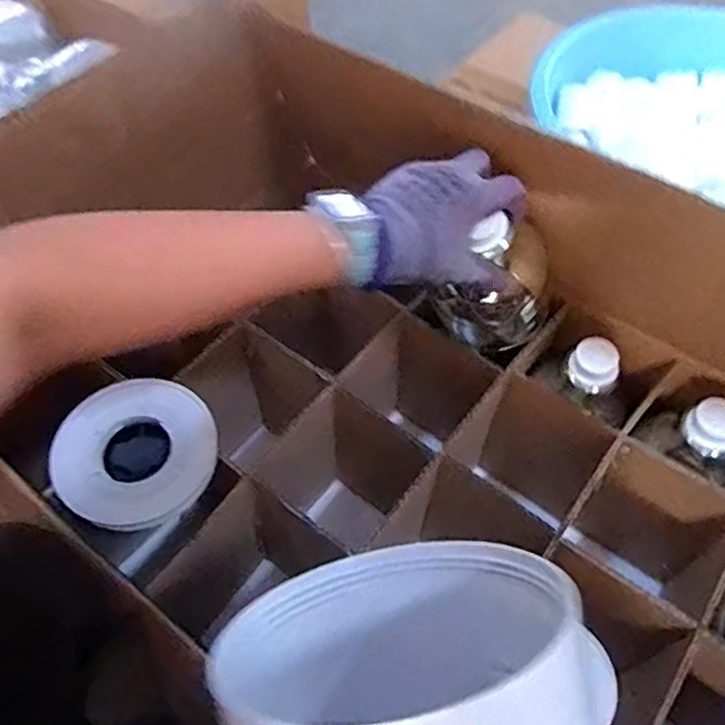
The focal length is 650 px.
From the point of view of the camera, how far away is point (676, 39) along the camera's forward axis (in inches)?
27.25

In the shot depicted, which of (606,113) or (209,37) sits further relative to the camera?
(606,113)

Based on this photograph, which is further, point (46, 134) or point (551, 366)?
point (551, 366)

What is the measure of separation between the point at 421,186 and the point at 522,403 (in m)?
0.253

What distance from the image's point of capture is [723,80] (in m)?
0.692

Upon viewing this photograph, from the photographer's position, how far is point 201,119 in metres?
0.571

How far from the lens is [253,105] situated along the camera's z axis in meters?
0.605

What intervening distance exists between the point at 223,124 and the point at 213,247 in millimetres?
269

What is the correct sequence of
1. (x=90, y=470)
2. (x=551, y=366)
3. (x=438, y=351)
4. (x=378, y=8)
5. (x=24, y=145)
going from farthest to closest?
1. (x=378, y=8)
2. (x=438, y=351)
3. (x=551, y=366)
4. (x=90, y=470)
5. (x=24, y=145)

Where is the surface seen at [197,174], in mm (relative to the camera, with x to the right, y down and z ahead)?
(-159, -181, 625)

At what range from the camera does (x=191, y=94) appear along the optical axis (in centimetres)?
54.1

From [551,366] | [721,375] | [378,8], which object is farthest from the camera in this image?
[378,8]

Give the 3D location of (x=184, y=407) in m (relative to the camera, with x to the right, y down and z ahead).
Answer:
(-0.145, 0.037, 0.527)

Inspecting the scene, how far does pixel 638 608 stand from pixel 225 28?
1.796 feet

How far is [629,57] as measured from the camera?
2.273ft

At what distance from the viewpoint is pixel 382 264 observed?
0.429m

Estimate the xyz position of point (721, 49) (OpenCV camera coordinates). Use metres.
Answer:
(0.381, -0.331, 0.689)

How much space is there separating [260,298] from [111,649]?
0.334m

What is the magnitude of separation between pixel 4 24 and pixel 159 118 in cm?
29.1

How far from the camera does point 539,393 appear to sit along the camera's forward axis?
23.69 inches

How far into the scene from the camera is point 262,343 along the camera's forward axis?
61.2 cm

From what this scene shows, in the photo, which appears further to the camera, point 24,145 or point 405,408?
point 405,408

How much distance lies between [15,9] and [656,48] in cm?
68.0
